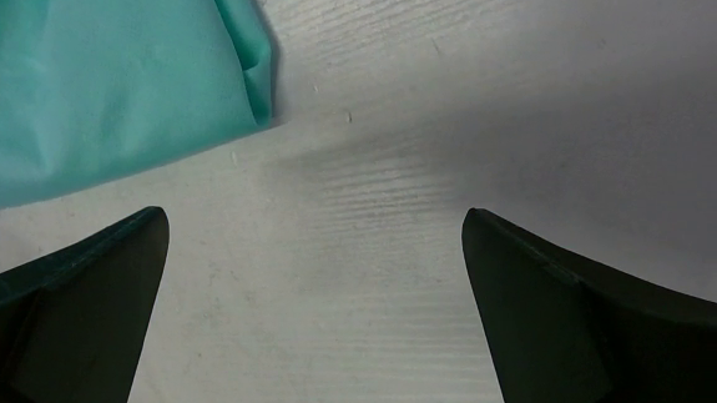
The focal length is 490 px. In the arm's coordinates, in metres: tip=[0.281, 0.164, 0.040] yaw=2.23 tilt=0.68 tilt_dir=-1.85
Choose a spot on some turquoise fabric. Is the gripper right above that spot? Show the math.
Turquoise fabric: at (95, 45)
Where the gripper would land: (350, 169)
Gap right in the image ≈ -0.095 m
Gap up in the image ≈ 0.043 m
Image right, in the arm's axes = (cos(yaw), sin(yaw)) = (cos(2.23), sin(2.23)) = (-0.612, 0.790)
Image up, in the arm's axes = (-sin(yaw), cos(yaw)) = (-0.790, -0.612)
Move = gap right * image right + gap up * image up = -0.095 * (-0.612, 0.790) + 0.043 * (-0.790, -0.612) = (0.024, -0.101) m
Goal = tip + move = (0.281, 0.164) + (0.024, -0.101) = (0.305, 0.063) m
Distance to move = sqrt(0.024^2 + (-0.101)^2) = 0.104 m
Lined up (within 0.02 m)? 0.104 >= 0.02, so no
